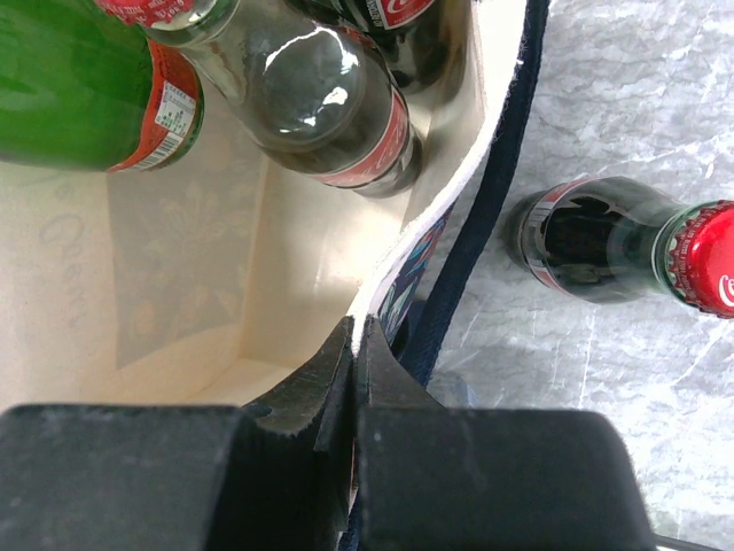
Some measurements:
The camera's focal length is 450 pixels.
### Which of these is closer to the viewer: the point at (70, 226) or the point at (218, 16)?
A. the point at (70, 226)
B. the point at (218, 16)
B. the point at (218, 16)

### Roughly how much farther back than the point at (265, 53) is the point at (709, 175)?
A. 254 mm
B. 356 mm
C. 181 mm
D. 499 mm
C. 181 mm

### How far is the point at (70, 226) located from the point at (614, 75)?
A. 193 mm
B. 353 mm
B. 353 mm

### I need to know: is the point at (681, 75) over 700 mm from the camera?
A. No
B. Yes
A. No

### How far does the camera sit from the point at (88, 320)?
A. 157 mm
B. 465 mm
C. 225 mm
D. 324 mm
C. 225 mm

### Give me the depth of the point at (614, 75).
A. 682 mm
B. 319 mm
B. 319 mm

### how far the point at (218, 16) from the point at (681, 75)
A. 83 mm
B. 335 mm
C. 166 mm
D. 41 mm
B. 335 mm

